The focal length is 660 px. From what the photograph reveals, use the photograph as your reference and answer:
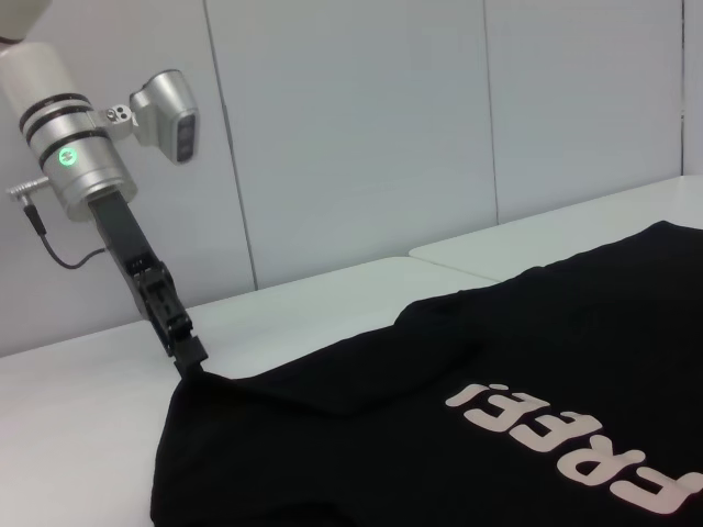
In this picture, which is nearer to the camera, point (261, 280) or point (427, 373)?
point (427, 373)

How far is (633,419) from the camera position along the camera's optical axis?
1.377ft

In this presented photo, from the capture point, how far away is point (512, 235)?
0.93 metres

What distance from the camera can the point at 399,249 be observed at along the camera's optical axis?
36.54 inches

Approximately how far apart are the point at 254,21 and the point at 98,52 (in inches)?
6.98

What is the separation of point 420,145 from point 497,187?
0.497 ft

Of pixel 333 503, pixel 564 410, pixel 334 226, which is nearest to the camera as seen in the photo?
pixel 333 503

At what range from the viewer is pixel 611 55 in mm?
1030

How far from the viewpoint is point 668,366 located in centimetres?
48.5

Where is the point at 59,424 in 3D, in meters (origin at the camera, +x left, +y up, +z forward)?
(0.233, -0.124, 0.525)

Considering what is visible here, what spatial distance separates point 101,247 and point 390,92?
0.41 metres

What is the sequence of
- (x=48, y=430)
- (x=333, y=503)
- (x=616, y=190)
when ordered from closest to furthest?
(x=333, y=503) → (x=48, y=430) → (x=616, y=190)

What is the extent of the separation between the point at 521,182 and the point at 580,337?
492 mm

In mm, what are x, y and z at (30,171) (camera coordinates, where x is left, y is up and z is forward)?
(340, 97, 696)

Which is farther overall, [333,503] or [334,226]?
[334,226]

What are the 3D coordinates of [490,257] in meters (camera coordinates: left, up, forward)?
(-0.166, 0.010, 0.833)

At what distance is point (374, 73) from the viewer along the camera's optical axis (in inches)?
33.68

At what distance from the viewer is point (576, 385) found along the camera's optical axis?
47.3 cm

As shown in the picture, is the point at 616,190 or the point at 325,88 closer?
the point at 325,88

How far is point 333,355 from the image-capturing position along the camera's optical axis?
0.56m

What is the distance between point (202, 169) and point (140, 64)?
0.13 metres

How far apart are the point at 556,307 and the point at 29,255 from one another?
542 mm

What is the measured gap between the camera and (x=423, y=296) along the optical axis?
71.7 cm
